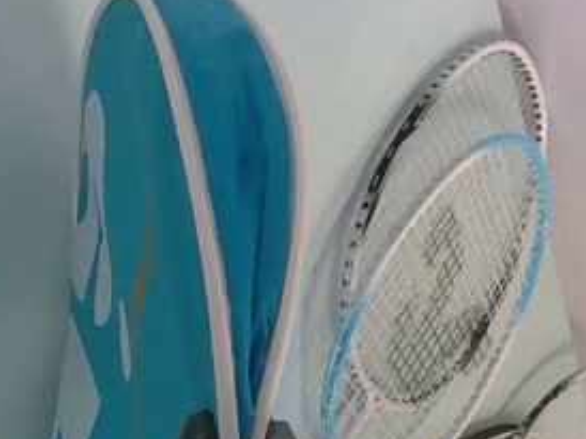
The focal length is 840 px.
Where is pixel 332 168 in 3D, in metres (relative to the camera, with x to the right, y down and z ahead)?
(0.020, -0.025, 0.440)

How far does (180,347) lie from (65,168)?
0.183 metres

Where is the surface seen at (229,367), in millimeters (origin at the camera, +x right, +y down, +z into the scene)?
(-10, 23, 131)

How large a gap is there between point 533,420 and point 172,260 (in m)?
0.577

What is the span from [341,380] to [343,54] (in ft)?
0.571

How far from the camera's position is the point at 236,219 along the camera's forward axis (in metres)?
0.143

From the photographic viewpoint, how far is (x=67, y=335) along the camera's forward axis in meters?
0.325

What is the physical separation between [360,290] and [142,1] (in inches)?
12.13

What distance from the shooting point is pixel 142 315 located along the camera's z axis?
0.599 feet

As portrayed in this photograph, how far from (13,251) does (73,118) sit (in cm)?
5.4

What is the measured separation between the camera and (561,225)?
659mm

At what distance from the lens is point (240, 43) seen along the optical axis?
0.523ft

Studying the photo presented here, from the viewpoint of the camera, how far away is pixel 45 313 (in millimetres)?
323

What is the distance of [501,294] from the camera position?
57.6 centimetres

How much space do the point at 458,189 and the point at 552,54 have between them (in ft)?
0.363

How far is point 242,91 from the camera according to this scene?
0.154 metres

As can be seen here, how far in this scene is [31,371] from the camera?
32.3 centimetres

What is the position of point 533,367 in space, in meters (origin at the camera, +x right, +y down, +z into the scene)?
(0.202, 0.124, 0.700)
